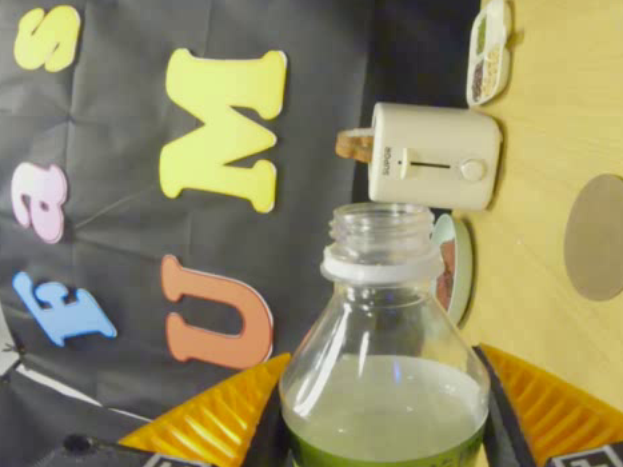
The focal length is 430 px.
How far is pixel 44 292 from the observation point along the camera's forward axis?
1150 mm

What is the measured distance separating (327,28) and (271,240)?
518 mm

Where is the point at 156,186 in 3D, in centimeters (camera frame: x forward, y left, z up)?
(95.1, 36.3, 11.4)

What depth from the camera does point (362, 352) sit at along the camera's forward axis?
4.23 inches

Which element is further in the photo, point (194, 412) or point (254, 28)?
point (254, 28)

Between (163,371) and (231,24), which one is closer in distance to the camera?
(231,24)

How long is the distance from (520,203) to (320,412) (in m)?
0.411

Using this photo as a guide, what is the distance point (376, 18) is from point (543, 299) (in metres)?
0.661

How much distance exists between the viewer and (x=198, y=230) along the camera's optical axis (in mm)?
967

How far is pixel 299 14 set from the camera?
74.4 centimetres

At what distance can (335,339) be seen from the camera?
0.112 m

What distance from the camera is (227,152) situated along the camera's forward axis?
887mm

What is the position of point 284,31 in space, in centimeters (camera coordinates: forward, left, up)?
(76.4, 6.7, 45.2)

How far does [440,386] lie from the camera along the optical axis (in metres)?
0.102

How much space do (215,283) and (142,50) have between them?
25.19 inches

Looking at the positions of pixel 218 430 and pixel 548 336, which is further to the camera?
pixel 548 336

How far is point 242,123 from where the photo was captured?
2.805 ft
